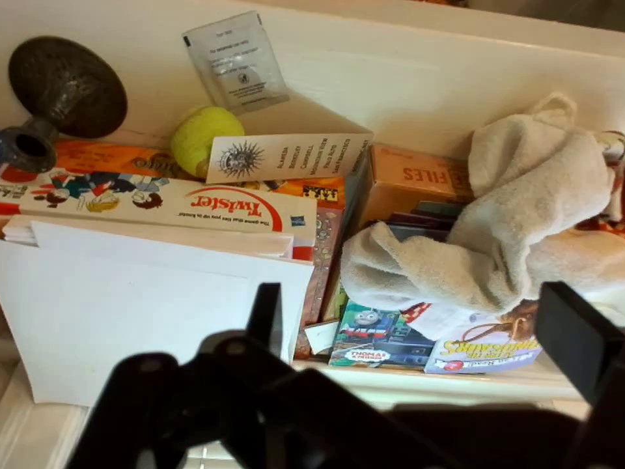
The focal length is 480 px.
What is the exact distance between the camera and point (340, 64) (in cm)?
38.3

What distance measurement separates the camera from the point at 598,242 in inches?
15.37

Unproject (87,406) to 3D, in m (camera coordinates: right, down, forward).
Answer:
(-0.257, 0.197, 0.551)

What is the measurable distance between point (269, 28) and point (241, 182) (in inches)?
5.03

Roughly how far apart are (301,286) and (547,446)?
32.1 centimetres

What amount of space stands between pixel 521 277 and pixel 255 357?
0.310 m

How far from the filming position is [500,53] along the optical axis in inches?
14.73

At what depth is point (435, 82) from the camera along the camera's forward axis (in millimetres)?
393

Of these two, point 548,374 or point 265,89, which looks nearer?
point 265,89

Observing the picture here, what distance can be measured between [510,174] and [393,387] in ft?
1.179

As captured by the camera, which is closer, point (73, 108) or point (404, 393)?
point (73, 108)

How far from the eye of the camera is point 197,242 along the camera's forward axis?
36.4 cm

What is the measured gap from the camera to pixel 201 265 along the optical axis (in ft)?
1.236

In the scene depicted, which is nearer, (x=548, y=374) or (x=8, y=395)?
(x=8, y=395)

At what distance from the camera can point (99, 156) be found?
0.425 meters

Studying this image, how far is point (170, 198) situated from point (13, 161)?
111mm

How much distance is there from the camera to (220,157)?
1.249ft

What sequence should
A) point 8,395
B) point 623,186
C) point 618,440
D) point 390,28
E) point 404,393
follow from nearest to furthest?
point 618,440 < point 390,28 < point 623,186 < point 8,395 < point 404,393

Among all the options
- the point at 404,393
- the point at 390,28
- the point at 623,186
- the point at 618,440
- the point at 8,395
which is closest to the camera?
the point at 618,440

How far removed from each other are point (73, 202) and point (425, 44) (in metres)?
0.299

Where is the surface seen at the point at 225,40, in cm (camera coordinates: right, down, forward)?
(-6.7, -15.0, 37.1)

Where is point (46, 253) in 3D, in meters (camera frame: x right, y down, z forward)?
(-0.205, 0.015, 0.373)

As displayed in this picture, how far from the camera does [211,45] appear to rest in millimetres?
374
